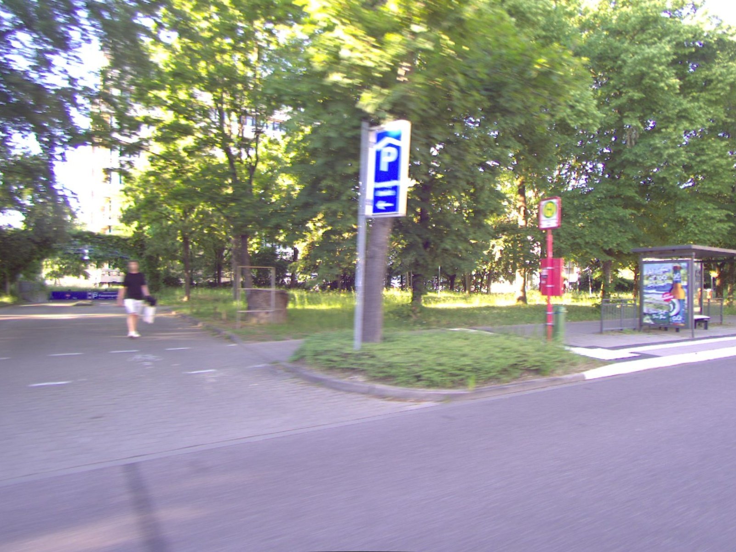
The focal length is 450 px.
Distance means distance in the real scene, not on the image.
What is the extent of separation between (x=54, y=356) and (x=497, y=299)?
72.8 ft

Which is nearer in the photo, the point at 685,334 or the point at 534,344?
the point at 534,344

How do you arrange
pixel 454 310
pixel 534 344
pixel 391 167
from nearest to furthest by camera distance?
pixel 391 167 < pixel 534 344 < pixel 454 310

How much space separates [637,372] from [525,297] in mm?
18902

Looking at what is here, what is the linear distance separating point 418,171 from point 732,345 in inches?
362

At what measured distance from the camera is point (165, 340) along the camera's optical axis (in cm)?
983

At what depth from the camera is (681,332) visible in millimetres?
12375

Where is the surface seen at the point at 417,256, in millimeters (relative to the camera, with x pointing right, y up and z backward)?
(1535, 576, -13961)

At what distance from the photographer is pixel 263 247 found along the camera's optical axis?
46.3m

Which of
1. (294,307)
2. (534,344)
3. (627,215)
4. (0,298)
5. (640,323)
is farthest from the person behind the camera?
(0,298)

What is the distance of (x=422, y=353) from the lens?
22.0 ft

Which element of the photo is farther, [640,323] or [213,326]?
[640,323]

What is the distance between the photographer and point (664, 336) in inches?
443

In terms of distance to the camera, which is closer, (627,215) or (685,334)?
(685,334)

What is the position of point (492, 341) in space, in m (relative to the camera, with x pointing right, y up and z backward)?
(2.08, -1.06, -7.60)

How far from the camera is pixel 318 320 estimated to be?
1346 centimetres

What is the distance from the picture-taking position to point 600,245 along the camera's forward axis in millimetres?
21192

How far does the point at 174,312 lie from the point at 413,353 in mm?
12934

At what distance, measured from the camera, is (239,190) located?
13461mm

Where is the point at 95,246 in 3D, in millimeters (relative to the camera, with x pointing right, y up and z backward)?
(-25217, 2590, -41692)

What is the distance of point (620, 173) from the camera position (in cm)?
1820

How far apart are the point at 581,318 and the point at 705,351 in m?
5.65

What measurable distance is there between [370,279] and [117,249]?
39.6 meters
